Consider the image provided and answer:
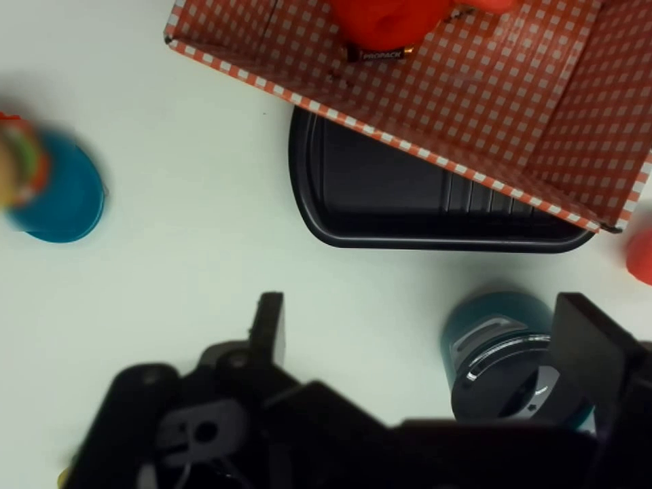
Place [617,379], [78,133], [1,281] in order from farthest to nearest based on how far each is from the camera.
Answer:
[1,281] > [78,133] > [617,379]

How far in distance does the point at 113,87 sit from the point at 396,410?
0.401 m

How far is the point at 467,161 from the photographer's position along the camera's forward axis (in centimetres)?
28.8

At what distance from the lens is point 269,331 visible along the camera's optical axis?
13.0 centimetres

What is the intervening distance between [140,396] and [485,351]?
31.6cm

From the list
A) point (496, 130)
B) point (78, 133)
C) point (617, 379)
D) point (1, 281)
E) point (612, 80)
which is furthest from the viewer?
point (1, 281)

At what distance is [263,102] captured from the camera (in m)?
0.403

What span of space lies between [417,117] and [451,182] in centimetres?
8.3

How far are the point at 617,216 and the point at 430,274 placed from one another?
19.8 cm

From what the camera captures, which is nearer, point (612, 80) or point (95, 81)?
point (612, 80)

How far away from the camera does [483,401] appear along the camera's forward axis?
1.275 feet

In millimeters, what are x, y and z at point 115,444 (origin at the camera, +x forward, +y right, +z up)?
(88, -38, -36)

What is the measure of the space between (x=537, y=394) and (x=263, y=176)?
27.6 centimetres

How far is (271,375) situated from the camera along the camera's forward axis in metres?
0.109

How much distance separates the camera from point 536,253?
0.416 m

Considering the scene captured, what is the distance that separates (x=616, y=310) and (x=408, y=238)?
0.210 metres

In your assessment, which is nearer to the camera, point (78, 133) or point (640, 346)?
point (640, 346)

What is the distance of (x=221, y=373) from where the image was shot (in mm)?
111

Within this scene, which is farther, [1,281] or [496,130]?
[1,281]

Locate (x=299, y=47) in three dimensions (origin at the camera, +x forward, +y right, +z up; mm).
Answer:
(358, -19, 141)

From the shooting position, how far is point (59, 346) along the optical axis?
19.73 inches

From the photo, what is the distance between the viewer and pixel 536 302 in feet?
1.427

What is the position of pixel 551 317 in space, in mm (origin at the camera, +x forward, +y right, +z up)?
(412, 185, -60)
